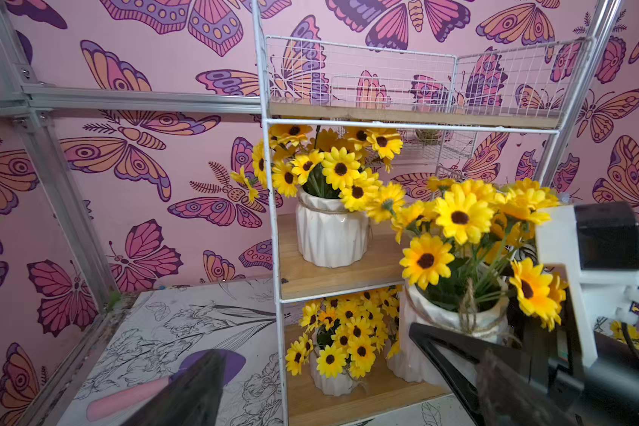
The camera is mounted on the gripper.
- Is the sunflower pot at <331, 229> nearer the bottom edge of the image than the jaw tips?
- No.
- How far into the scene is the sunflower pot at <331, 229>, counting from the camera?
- Seen from the camera, the sunflower pot at <331, 229> lies at a depth of 27.9cm.
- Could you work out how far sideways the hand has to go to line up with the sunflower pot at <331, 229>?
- Lining my fingers up with the sunflower pot at <331, 229> takes a sideways move of 2.2cm to the left.
